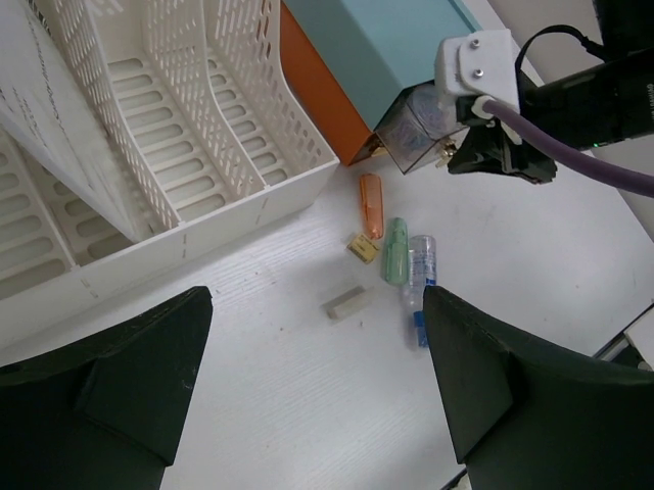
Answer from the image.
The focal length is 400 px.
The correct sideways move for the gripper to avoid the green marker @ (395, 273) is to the left.
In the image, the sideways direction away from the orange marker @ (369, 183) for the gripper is left.
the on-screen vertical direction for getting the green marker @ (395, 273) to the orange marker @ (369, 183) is up
